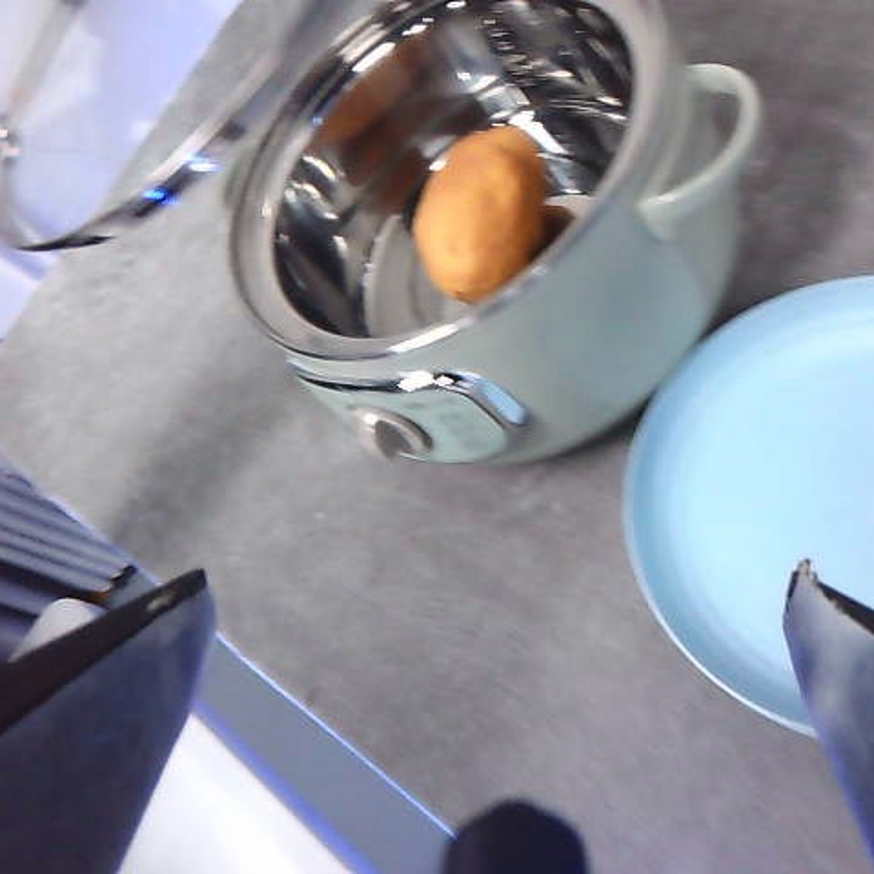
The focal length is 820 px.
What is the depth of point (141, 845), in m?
0.475
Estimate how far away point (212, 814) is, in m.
0.461
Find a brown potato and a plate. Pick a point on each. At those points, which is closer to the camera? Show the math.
Brown potato: at (479, 208), depth ≈ 40.2 cm
Plate: at (871, 481), depth ≈ 35.6 cm
Compare the depths: 35.6 < 40.2
Answer: plate
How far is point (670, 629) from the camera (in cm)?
35.2
